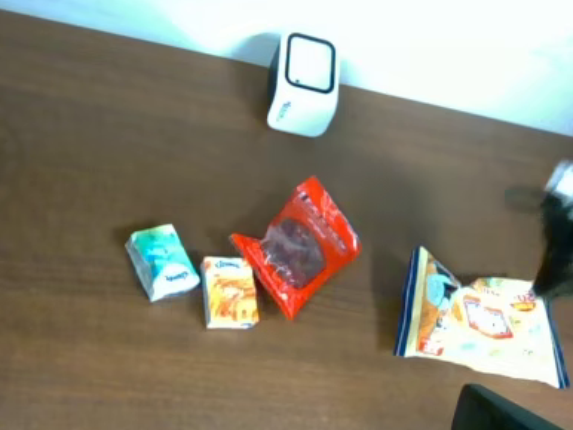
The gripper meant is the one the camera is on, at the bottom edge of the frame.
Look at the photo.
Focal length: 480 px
* **measured fingertip distance to the yellow chip bag seen at <230, 309>:** 400 mm
